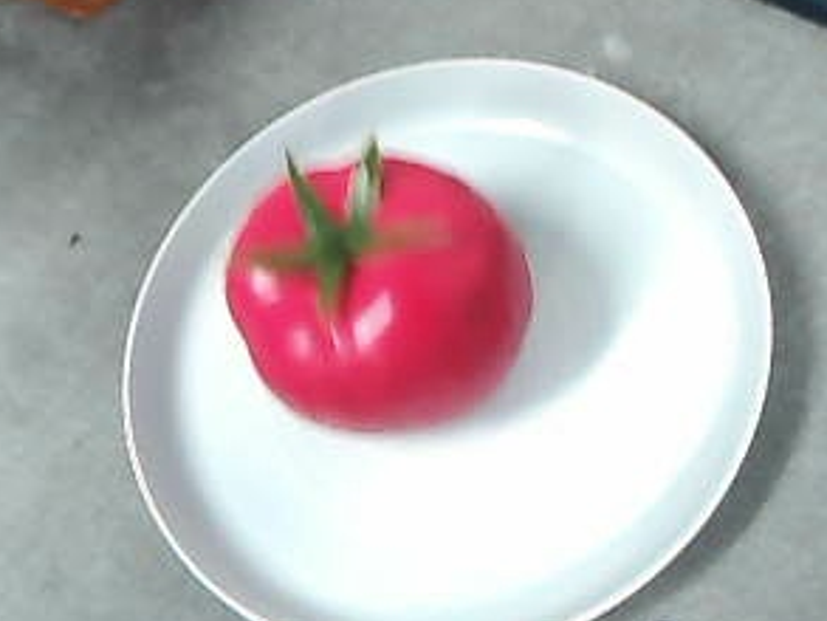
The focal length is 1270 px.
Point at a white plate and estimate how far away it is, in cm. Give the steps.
Location: (455, 543)
Edge pixels: (125, 362), (769, 362)
Apparent span = 769 - 125 = 644 px
Actual span: about 18.5 cm
Depth = focal length * actual span / apparent span = 1270 * 18.5 / 644 = 36.5 cm
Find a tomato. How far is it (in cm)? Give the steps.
Location: (379, 283)
Edge pixels: (244, 229), (512, 362)
Apparent span = sqrt((512 - 244)^2 + (362 - 229)^2) = 299 px
Actual span: about 8.1 cm
Depth = focal length * actual span / apparent span = 1270 * 8.1 / 299 = 34.4 cm
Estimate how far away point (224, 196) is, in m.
0.410
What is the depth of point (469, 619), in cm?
34.0
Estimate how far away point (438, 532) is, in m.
0.355
